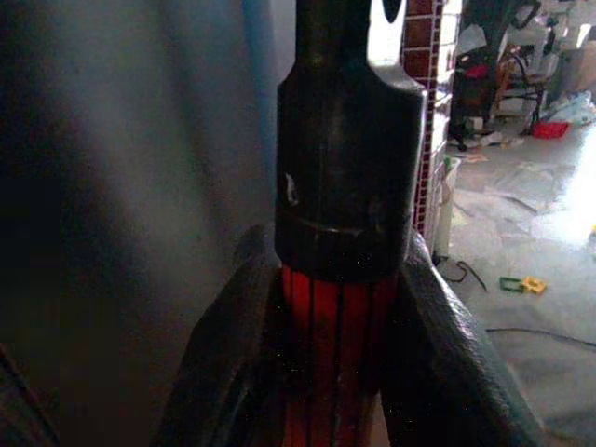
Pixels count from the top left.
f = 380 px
Prompt: Determine whether the surface at [352, 384] is positioned farther from the camera than the surface at [435, 194].
(1) No (2) Yes
Response: 1

Prompt: depth from camera for the dustpan handle at [337, 345]
(1) 0.07 meters (2) 0.04 meters (3) 0.13 meters
Response: 1

Prompt: So how far away from us is the surface at [579, 366] in this picture?
(1) 0.99 meters (2) 0.52 meters (3) 0.27 meters
Response: 1

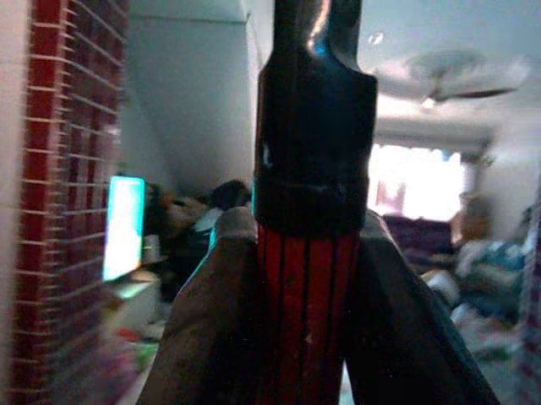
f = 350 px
Prompt: Determine whether the surface at [335, 218] is positioned farther from the camera than the red brick wall at [72, 169].
(1) No (2) Yes
Response: 1

Prompt: depth from camera for the surface at [19, 308]
(1) 0.20 meters (2) 0.34 meters (3) 0.56 meters
Response: 3

Prompt: So how far away from us is the surface at [326, 225] in this picture?
(1) 0.01 meters (2) 0.03 meters (3) 0.06 meters
Response: 3

